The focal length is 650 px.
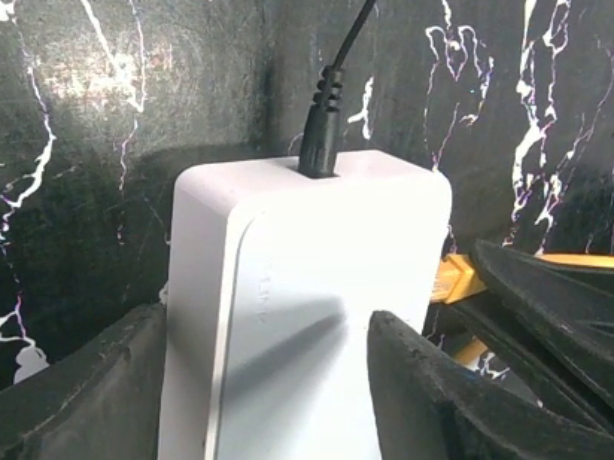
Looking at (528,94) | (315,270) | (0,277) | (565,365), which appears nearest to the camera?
(0,277)

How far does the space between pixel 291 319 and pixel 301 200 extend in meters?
0.028

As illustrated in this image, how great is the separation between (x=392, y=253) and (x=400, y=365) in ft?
0.162

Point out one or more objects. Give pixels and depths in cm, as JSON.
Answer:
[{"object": "flat pale grey switch", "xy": [294, 341], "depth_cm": 14.7}]

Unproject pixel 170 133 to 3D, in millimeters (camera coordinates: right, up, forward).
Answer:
(-29, 20, 134)

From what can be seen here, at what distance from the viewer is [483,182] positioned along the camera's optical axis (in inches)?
8.43

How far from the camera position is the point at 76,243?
5.07 inches

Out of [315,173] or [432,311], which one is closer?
[315,173]

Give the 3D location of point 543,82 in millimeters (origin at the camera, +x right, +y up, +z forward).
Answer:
(76, 48, 214)

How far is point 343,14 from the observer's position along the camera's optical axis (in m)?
0.151

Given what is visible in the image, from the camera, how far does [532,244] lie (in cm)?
25.2

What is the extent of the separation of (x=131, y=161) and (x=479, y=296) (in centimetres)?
12.3

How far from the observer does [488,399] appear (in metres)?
0.092

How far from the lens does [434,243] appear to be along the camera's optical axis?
0.549ft

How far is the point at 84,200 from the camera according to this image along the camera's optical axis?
0.126 meters

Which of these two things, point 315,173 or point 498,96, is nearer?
point 315,173

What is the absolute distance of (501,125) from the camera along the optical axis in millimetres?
208

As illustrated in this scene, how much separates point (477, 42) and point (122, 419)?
0.141 m
